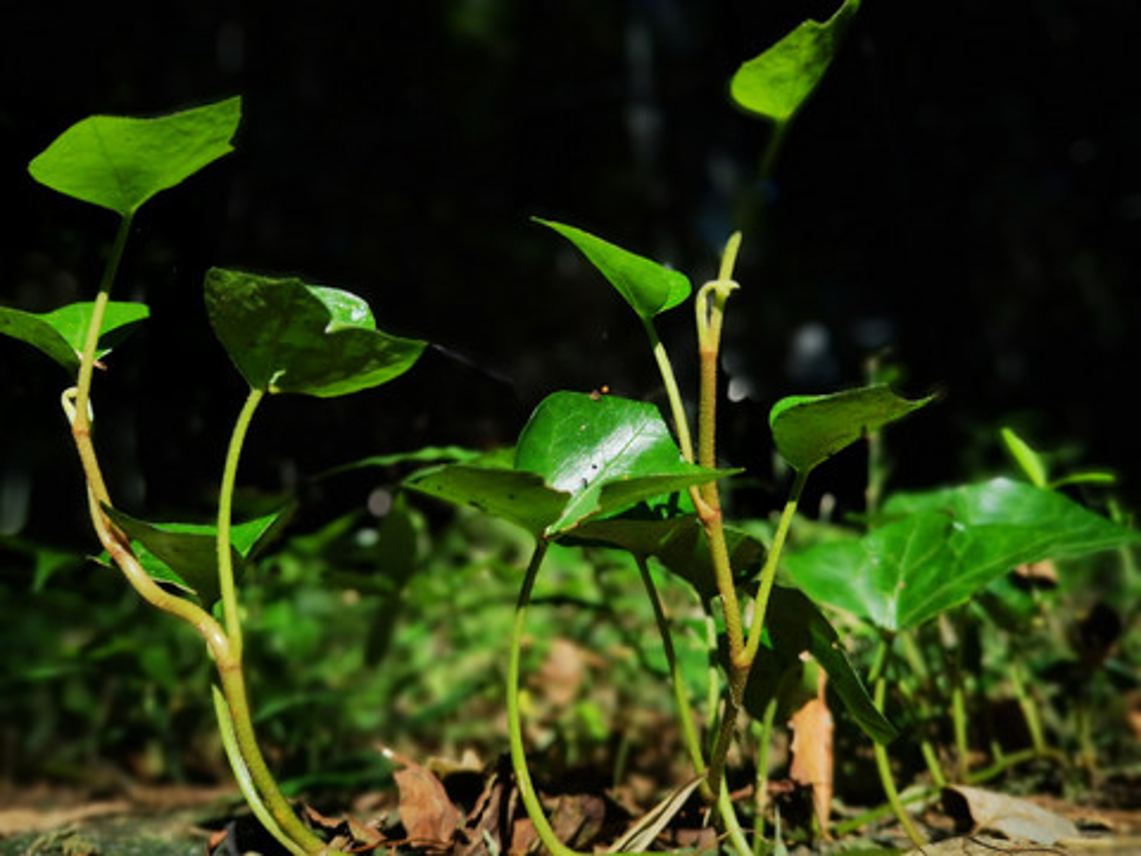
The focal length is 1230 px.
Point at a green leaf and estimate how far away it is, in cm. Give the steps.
Location: (571, 467)
Edge pixels: (405, 483), (726, 471)
Span in the image = sqrt((726 - 405)^2 + (483 - 471)^2) = 321 px
True span ≈ 4.8 cm
Distance from the camera = focal length * true span / span in the image = 1230 * 4.8 / 321 = 18.4 cm
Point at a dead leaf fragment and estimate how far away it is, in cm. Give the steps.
Location: (814, 752)
Edge pixels: (821, 671), (826, 838)
Span in the image = sqrt((826 - 821)^2 + (838 - 671)^2) = 167 px
True span ≈ 3.0 cm
Distance from the camera = focal length * true span / span in the image = 1230 * 3.0 / 167 = 22.1 cm
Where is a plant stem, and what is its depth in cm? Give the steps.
Location: (229, 521)
Edge pixels: (234, 659), (250, 388)
Span in the image = sqrt((250 - 234)^2 + (659 - 388)^2) = 271 px
True span ≈ 3.9 cm
Distance from the camera = focal length * true span / span in the image = 1230 * 3.9 / 271 = 17.7 cm
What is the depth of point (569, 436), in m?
0.189
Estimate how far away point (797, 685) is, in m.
0.221
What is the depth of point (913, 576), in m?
0.220
